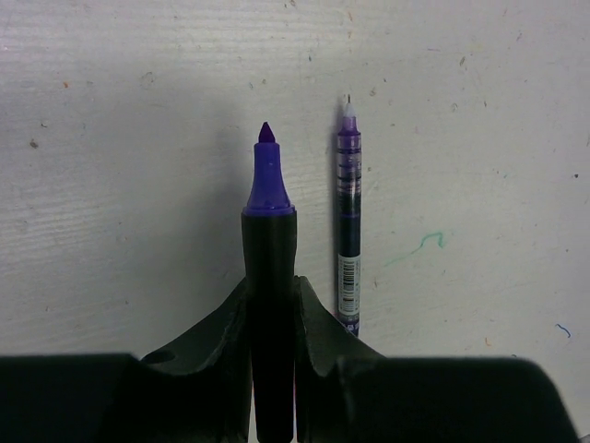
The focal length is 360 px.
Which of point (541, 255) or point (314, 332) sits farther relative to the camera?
point (541, 255)

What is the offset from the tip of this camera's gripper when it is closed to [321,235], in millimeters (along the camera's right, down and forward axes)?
(17, -19, 9)

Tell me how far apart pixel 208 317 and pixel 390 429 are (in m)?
0.08

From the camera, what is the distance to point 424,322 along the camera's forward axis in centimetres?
19.7

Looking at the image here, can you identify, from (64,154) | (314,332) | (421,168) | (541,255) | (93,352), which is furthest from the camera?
(541,255)

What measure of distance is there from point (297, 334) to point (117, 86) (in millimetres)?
96

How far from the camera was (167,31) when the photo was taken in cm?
11.3

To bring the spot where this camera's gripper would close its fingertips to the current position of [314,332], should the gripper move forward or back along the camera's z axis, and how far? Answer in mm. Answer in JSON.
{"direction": "back", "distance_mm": 58}

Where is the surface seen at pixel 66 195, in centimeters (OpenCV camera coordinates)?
(-7.8, -1.0, 11.9)

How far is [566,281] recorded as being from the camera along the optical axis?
230 mm

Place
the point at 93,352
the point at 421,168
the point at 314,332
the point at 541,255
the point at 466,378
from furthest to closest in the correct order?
the point at 541,255, the point at 421,168, the point at 93,352, the point at 314,332, the point at 466,378

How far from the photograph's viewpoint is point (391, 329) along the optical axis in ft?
0.62

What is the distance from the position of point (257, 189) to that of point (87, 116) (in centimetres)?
6.1

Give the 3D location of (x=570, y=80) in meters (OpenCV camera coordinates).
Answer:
(0.133, -0.071, 0.176)

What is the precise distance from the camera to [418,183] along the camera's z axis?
165mm

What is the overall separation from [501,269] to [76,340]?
0.700 ft

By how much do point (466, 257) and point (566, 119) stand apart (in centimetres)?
8.7

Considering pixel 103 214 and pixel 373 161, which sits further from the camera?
pixel 373 161

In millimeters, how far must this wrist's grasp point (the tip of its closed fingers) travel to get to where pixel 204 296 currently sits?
32

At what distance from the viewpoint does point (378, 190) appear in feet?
0.52

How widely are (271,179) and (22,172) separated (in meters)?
0.08

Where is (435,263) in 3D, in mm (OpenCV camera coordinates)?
(70, 20, 185)

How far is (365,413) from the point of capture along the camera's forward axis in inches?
1.53

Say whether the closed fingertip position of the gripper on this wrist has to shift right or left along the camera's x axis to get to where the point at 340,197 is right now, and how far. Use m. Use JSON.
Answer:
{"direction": "right", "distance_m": 0.024}

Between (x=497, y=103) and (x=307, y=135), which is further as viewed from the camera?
(x=497, y=103)

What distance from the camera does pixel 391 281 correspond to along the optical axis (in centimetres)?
17.9

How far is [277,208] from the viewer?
10.6 cm
